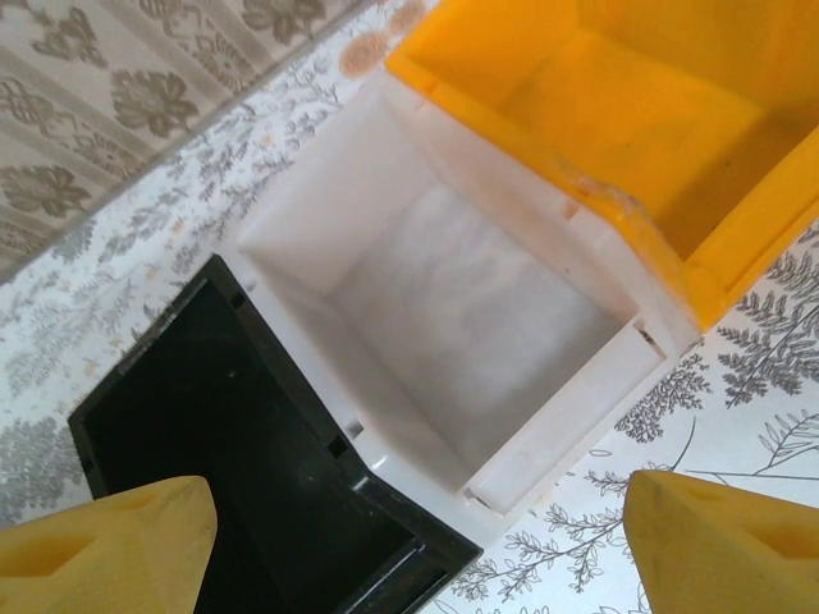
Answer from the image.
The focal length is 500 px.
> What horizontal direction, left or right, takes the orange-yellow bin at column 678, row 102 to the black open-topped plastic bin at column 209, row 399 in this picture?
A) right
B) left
B
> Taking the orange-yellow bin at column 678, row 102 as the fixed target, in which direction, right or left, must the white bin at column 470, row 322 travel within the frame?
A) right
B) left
A
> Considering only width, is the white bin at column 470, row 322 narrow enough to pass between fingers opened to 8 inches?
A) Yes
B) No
A
